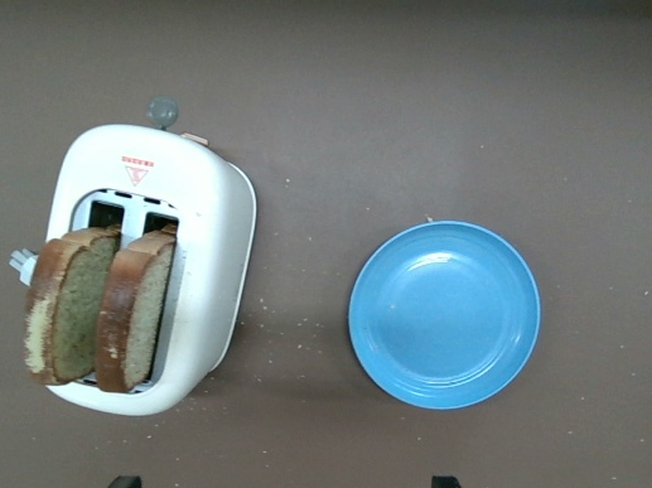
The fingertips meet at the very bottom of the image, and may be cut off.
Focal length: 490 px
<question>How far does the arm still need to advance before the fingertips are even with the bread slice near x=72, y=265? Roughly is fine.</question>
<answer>about 15 cm</answer>
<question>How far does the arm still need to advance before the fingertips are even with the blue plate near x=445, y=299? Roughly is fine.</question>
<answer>about 36 cm</answer>
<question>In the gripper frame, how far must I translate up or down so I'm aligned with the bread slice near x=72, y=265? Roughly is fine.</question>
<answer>7 cm up</answer>
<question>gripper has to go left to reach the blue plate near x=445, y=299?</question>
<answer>nope</answer>
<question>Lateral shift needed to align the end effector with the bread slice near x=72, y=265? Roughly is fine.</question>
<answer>15 cm left</answer>
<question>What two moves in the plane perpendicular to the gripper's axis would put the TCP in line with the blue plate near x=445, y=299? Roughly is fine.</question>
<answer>14 cm right, 3 cm up</answer>
